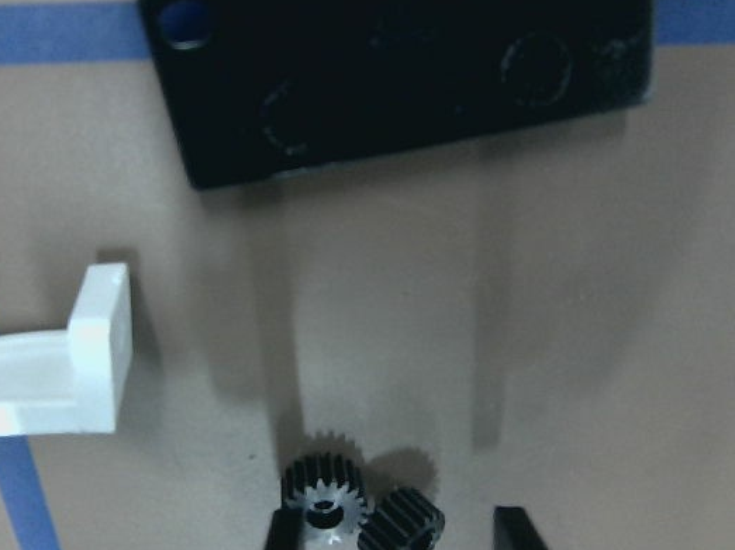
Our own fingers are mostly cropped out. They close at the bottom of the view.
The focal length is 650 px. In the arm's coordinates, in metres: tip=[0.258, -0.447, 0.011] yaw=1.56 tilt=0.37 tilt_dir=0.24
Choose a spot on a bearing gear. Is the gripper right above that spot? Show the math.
Bearing gear: pixel (325, 487)
Where the gripper would land: (392, 519)
Offset right in the image ≈ -0.017 m
Offset up in the image ≈ 0.013 m
Image right, in the arm's axes = (cos(yaw), sin(yaw)) = (cos(1.56), sin(1.56)) = (0.011, 1.000)
Image up, in the arm's axes = (-sin(yaw), cos(yaw)) = (-1.000, 0.011)
Move = offset right * image right + offset up * image up = -0.017 * (0.011, 1.000) + 0.013 * (-1.000, 0.011) = (-0.013, -0.017) m
Target = tip + move = (0.258, -0.447) + (-0.013, -0.017) = (0.245, -0.464) m
Distance to move = sqrt((-0.013)^2 + (-0.017)^2) = 0.021 m
Lined up (within 0.02 m)? 0.021 >= 0.02, so no
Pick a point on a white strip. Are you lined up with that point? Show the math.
White strip: pixel (49, 379)
Where the gripper would land: (392, 519)
Offset right in the image ≈ -0.072 m
Offset up in the image ≈ 0.054 m
Image right, in the arm's axes = (cos(yaw), sin(yaw)) = (cos(1.56), sin(1.56)) = (0.011, 1.000)
Image up, in the arm's axes = (-sin(yaw), cos(yaw)) = (-1.000, 0.011)
Move = offset right * image right + offset up * image up = -0.072 * (0.011, 1.000) + 0.054 * (-1.000, 0.011) = (-0.055, -0.071) m
Target = tip + move = (0.258, -0.447) + (-0.055, -0.071) = (0.203, -0.518) m
Distance to move = sqrt((-0.055)^2 + (-0.071)^2) = 0.090 m
Lined up (within 0.02 m)? 0.090 >= 0.02, so no
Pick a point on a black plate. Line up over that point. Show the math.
Black plate: pixel (400, 69)
Where the gripper would land: (392, 519)
Offset right in the image ≈ -0.001 m
Offset up in the image ≈ 0.110 m
Image right, in the arm's axes = (cos(yaw), sin(yaw)) = (cos(1.56), sin(1.56)) = (0.011, 1.000)
Image up, in the arm's axes = (-sin(yaw), cos(yaw)) = (-1.000, 0.011)
Move = offset right * image right + offset up * image up = -0.001 * (0.011, 1.000) + 0.110 * (-1.000, 0.011) = (-0.110, 0.000) m
Target = tip + move = (0.258, -0.447) + (-0.110, 0.000) = (0.148, -0.447) m
Distance to move = sqrt((-0.110)^2 + 0.000^2) = 0.110 m
Lined up before moving (within 0.02 m)? 0.110 >= 0.02, so no
